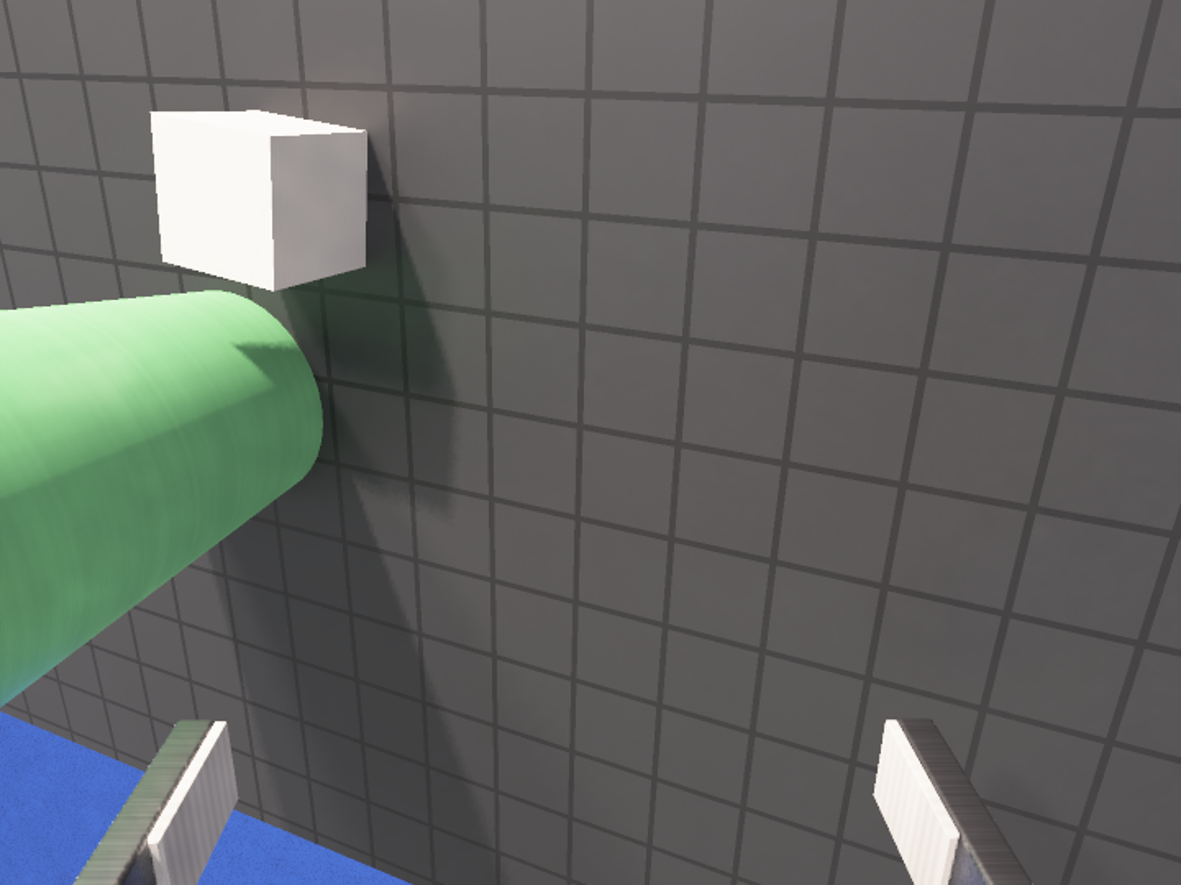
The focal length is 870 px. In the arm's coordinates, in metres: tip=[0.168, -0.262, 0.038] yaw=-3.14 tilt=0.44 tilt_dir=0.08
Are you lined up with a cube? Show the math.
Cube: at (259, 195)
Spot straight below the gripper: (651, 620)
Gap right in the picture ≈ -0.069 m
Gap up in the picture ≈ 0.087 m
Picture right, in the arm's axes = (cos(yaw), sin(yaw)) = (cos(-3.14), sin(-3.14)) = (-1.000, -0.002)
Picture up, in the arm's axes = (-sin(yaw), cos(yaw)) = (0.002, -1.000)
Move = gap right × picture right + gap up × picture up = -0.069 × (-1.000, -0.002) + 0.087 × (0.002, -1.000) = (0.069, -0.087) m
New position = tip + move = (0.168, -0.262) + (0.069, -0.087) = (0.237, -0.349) m
Length of the move = √(0.069² + (-0.087)²) = 0.111 m
Lined up (within 0.02 m)? 0.111 ≥ 0.02, so no
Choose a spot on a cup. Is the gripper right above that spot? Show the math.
Cup: at (133, 454)
Spot straight below the gripper: (651, 620)
Gap right in the picture ≈ -0.079 m
Gap up in the picture ≈ 0.044 m
Picture right, in the arm's axes = (cos(yaw), sin(yaw)) = (cos(-3.14), sin(-3.14)) = (-1.000, -0.002)
Picture up, in the arm's axes = (-sin(yaw), cos(yaw)) = (0.002, -1.000)
Move = gap right × picture right + gap up × picture up = -0.079 × (-1.000, -0.002) + 0.044 × (0.002, -1.000) = (0.079, -0.044) m
New position = tip + move = (0.168, -0.262) + (0.079, -0.044) = (0.247, -0.306) m
Length of the move = √(0.079² + (-0.044)²) = 0.090 m
Lined up (within 0.02 m)? 0.090 ≥ 0.02, so no
